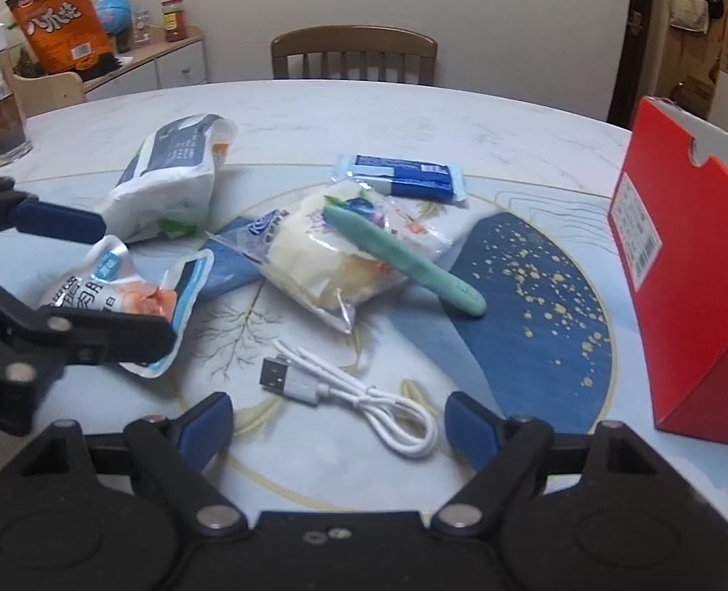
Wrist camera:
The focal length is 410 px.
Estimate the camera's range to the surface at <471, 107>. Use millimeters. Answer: 479 millimeters.
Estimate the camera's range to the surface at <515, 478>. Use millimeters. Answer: 69 millimeters.
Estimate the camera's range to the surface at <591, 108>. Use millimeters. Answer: 1074 millimeters.
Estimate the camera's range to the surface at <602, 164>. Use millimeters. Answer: 384 millimeters.
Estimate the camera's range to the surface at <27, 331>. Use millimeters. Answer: 84 millimeters.
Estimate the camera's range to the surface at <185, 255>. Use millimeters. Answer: 234 millimeters.
